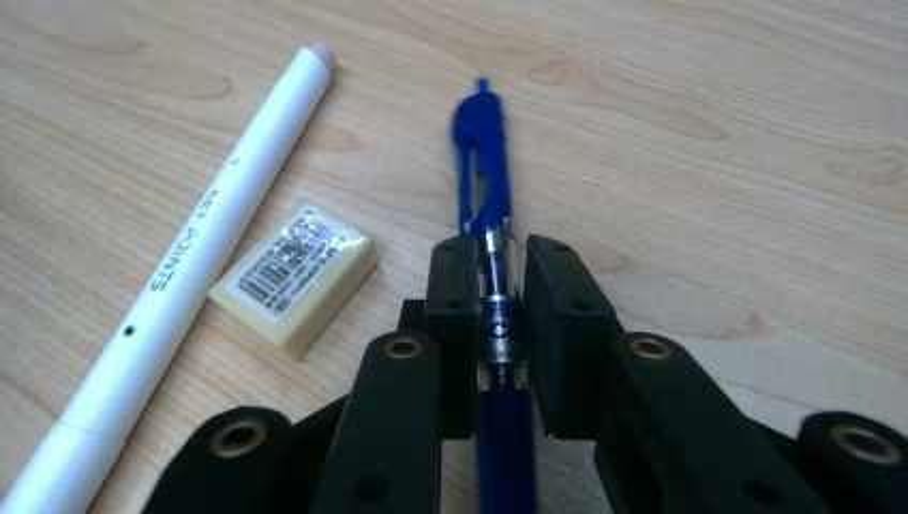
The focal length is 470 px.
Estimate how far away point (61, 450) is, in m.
0.087
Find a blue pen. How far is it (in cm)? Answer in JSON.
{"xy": [485, 183], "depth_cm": 10.8}
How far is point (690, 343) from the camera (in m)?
0.109
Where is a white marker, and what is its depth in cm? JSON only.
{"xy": [180, 266], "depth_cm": 10.5}
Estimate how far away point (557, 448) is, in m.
0.082
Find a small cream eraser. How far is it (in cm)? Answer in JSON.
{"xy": [292, 277], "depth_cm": 10.2}
